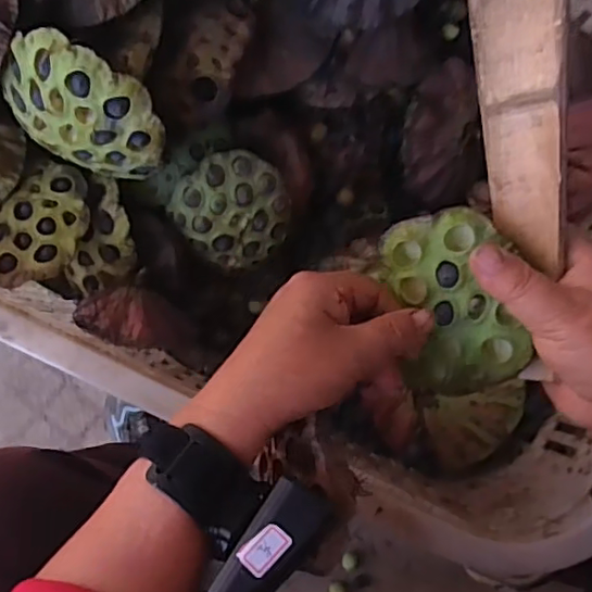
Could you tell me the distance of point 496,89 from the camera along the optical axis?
0.38 meters

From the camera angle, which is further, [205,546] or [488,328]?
[488,328]

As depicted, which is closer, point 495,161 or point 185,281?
point 495,161

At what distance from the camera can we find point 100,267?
53.4 centimetres

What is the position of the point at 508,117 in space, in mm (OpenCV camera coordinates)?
(109, -91, 376)

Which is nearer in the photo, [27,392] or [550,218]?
[550,218]

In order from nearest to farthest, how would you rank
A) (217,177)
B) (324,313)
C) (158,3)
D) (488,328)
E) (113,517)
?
(113,517) < (324,313) < (488,328) < (158,3) < (217,177)

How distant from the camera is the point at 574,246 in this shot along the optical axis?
0.37 m

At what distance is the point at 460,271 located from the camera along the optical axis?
1.235ft

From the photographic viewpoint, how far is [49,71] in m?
0.42

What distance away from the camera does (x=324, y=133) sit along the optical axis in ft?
1.99

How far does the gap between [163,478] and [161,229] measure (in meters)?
0.29

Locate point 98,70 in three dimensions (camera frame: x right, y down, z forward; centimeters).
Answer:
(-12.8, -14.2, 42.3)

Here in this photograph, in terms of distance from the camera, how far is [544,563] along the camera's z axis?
0.43m

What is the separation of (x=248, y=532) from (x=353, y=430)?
0.30 m

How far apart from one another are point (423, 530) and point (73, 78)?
0.37 metres

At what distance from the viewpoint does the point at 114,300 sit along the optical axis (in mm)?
501

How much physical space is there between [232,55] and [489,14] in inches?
8.14

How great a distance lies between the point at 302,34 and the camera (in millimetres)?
572

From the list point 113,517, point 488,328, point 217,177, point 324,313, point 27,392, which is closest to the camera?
point 113,517

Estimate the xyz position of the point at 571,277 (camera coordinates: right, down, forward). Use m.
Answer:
(0.141, -0.007, 0.366)

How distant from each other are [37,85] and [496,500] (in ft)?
1.48

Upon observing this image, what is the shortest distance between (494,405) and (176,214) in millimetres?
303
